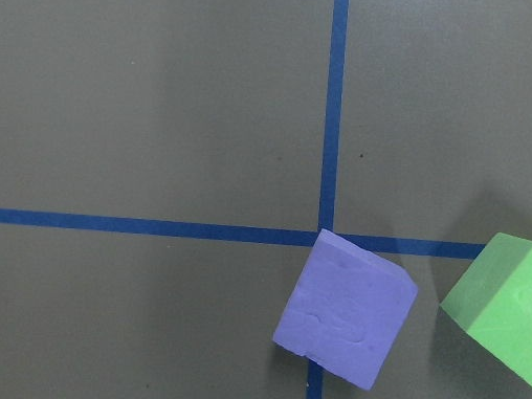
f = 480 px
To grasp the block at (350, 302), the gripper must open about 5.9 cm.
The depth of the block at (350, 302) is 25.9 cm.
